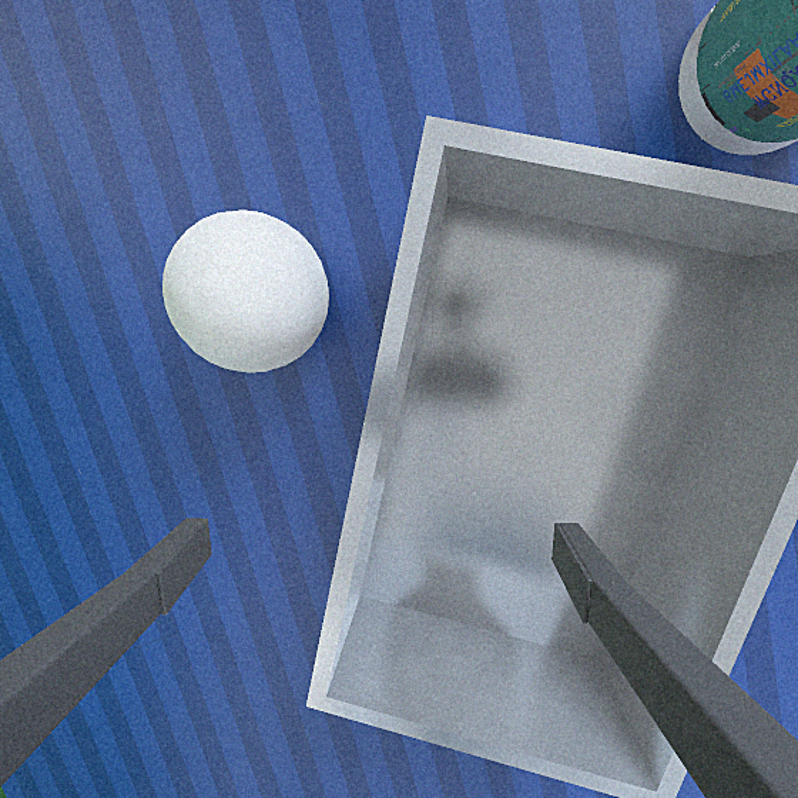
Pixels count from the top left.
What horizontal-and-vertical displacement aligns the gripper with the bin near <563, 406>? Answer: 3.2 inches right, then 0.4 inches up.
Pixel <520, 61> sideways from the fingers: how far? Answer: 2.1 inches right.
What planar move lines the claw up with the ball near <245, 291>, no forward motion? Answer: 2.0 inches left, then 2.5 inches up.
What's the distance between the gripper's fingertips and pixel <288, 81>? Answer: 8.1 inches.
